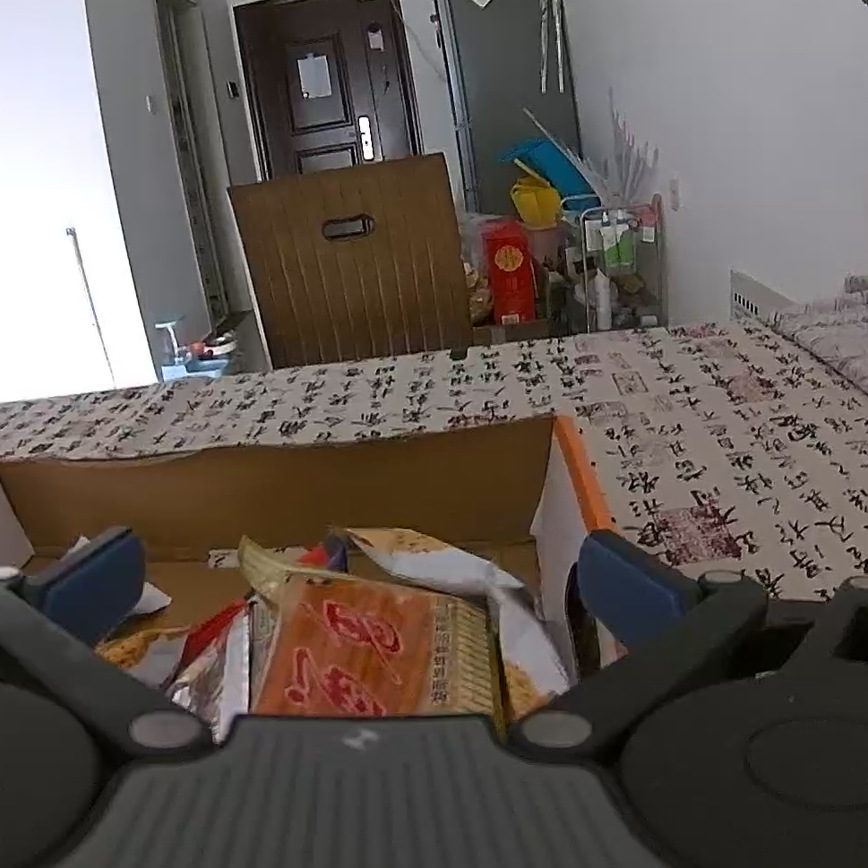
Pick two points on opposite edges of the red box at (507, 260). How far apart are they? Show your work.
True size ≈ 29.2 cm
Endpoints: (502, 220), (517, 323)
Size in pixels = √((517 − 502)² + (323 − 220)²) = 104 px
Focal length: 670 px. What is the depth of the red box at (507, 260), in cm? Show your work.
Distance = focal length × true size ÷ size in pixels = 670 × 29.2 ÷ 104 = 188.1 cm
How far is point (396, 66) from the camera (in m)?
4.259
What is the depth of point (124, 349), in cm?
280.2
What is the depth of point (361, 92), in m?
4.357
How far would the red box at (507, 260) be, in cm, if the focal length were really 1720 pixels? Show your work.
Distance = focal length × true size ÷ size in pixels = 1720 × 29.2 ÷ 104 = 482.9 cm
